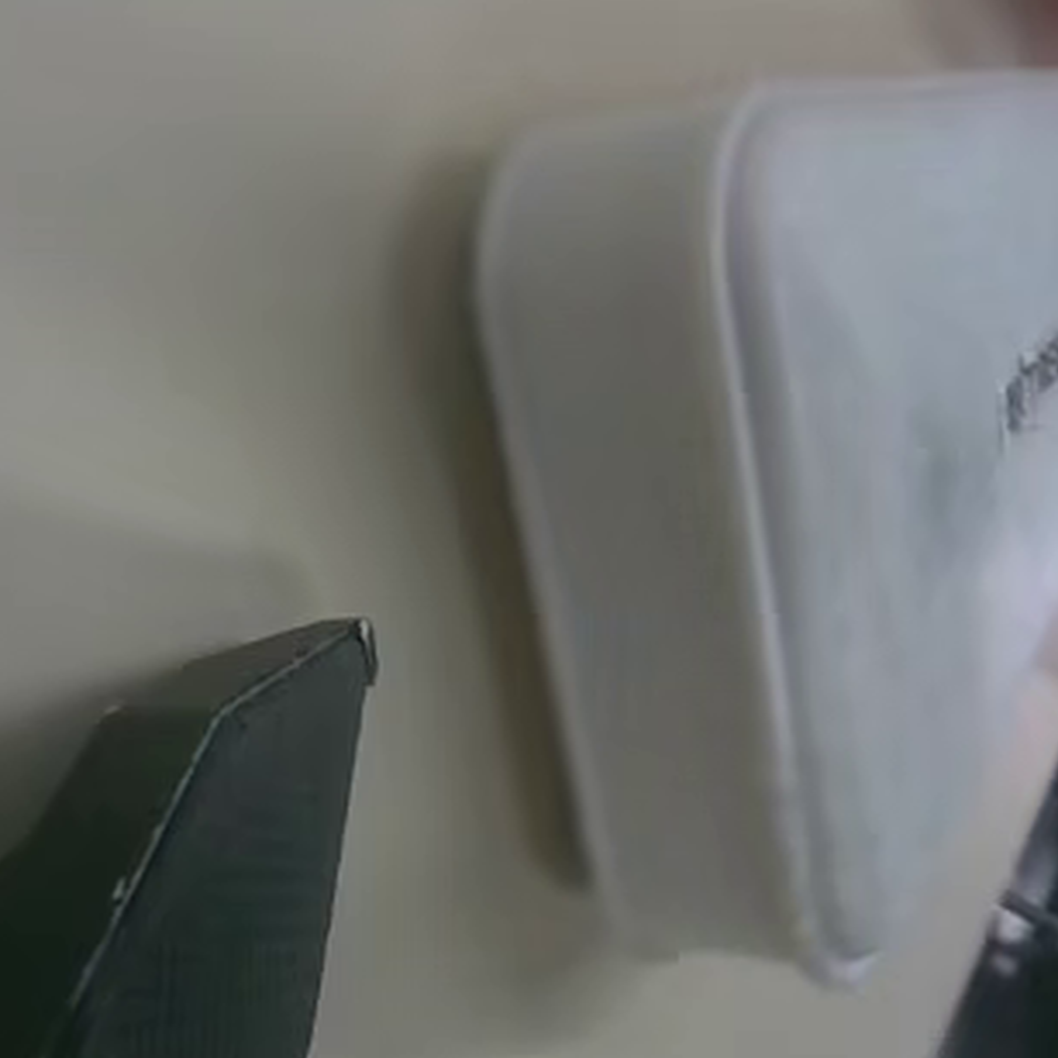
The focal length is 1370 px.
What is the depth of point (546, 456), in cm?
11.7
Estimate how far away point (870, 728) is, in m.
0.127
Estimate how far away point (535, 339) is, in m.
0.114
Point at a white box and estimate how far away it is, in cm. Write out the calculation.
Location: (797, 325)
Edge pixels: (784, 89), (830, 977)
Size in the image = sqrt((830 - 784)^2 + (977 - 89)^2) = 889 px
Physical size: about 7.8 cm
Depth = focal length * physical size / size in the image = 1370 * 7.8 / 889 = 12.0 cm
